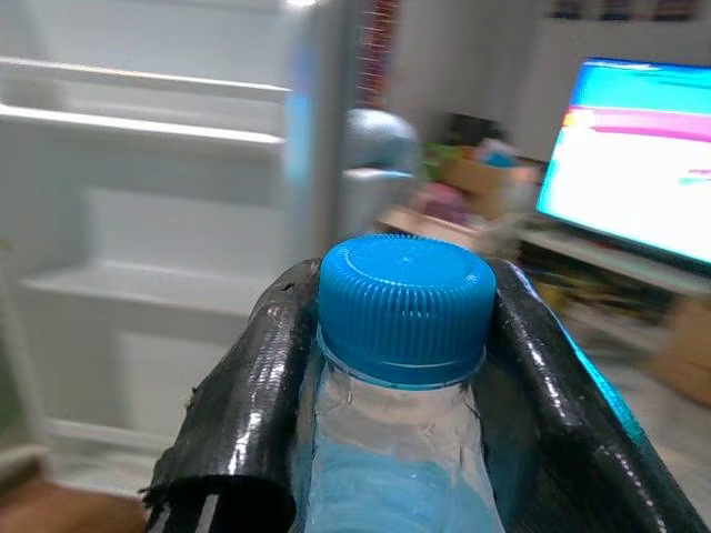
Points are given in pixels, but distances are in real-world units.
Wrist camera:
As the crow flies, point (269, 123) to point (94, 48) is 21.7 centimetres.
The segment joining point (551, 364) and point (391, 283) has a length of 2.5 centimetres.
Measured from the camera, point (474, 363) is 7.4 centimetres away.
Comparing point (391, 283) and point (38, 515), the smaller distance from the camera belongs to point (391, 283).
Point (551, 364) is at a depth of 6.2 centimetres.
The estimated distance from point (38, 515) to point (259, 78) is 81.4 centimetres.
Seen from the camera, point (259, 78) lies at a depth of 44.4 centimetres.
